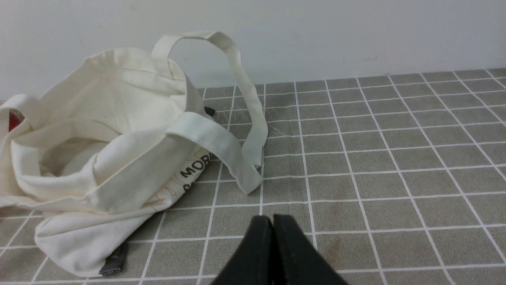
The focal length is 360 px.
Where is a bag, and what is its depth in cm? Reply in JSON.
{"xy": [99, 158], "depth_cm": 32.5}
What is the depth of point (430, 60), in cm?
55.8
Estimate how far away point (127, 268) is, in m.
0.316
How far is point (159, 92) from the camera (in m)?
0.454
